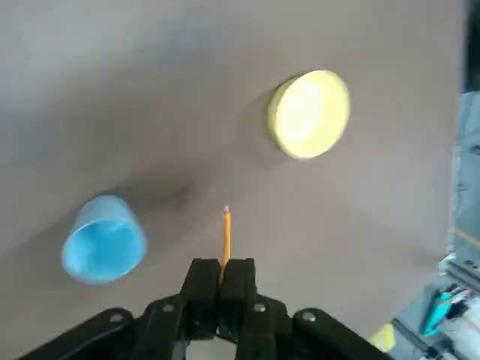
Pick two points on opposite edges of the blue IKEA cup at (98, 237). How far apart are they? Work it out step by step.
True span ≈ 7.7 cm
Opposite edges: (73, 226), (141, 258)
Span in the image = sqrt((141 - 73)^2 + (258 - 226)^2) = 75 px
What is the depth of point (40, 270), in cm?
36.1
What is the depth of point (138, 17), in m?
0.309
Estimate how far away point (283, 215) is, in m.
0.503
